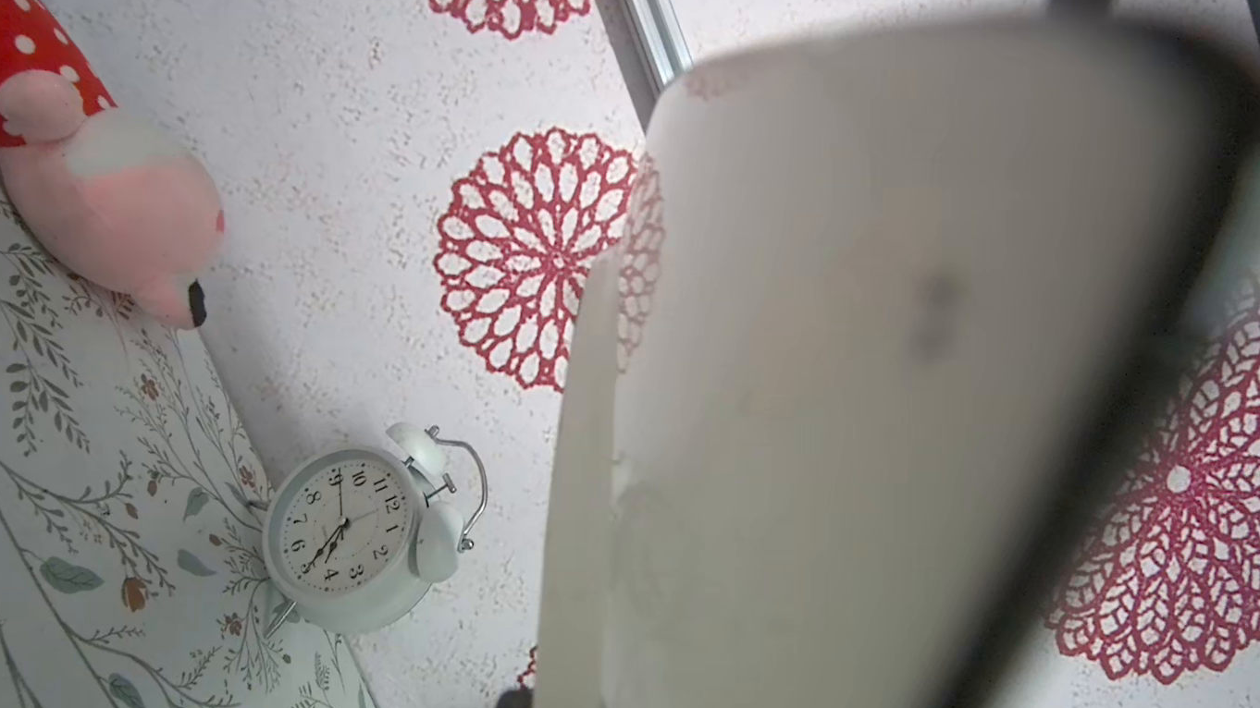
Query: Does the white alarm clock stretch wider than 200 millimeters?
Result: no
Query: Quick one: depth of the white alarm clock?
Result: 409 millimeters
